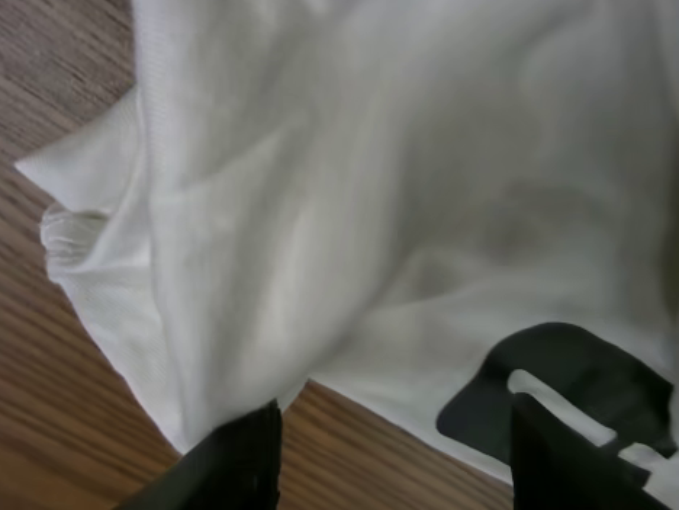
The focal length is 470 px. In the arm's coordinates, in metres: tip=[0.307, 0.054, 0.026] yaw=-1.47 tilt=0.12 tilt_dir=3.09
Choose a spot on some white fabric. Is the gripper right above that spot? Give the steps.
White fabric: at (386, 177)
Going straight down, the gripper lands at: (397, 301)
Offset right in the image ≈ -0.002 m
Offset up in the image ≈ 0.035 m
Image right, in the arm's axes = (cos(yaw), sin(yaw)) = (cos(-1.47), sin(-1.47)) = (0.101, -0.995)
Image up, in the arm's axes = (-sin(yaw), cos(yaw)) = (0.995, 0.101)
Move = offset right × image right + offset up × image up = -0.002 × (0.101, -0.995) + 0.035 × (0.995, 0.101) = (0.035, 0.006) m
Goal = tip + move = (0.307, 0.054) + (0.035, 0.006) = (0.342, 0.060) m
Length of the move = √(0.035² + 0.006²) = 0.036 m
Lined up (within 0.02 m)? 0.036 ≥ 0.02, so no
